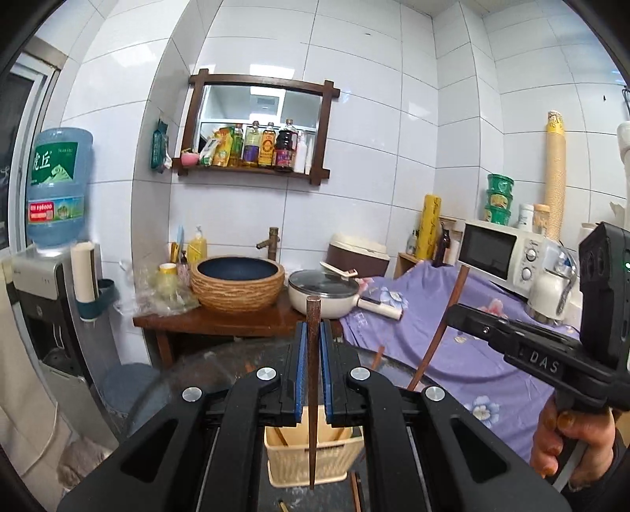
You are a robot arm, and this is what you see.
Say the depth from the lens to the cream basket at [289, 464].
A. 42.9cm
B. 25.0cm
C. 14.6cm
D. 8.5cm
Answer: B. 25.0cm
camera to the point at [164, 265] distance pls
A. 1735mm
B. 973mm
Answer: B. 973mm
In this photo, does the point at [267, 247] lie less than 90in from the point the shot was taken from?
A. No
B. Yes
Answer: B. Yes
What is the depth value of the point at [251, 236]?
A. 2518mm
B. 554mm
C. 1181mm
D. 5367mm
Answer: C. 1181mm
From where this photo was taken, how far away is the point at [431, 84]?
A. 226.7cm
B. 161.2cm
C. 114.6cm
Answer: C. 114.6cm
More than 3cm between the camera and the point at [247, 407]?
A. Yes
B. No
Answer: A. Yes
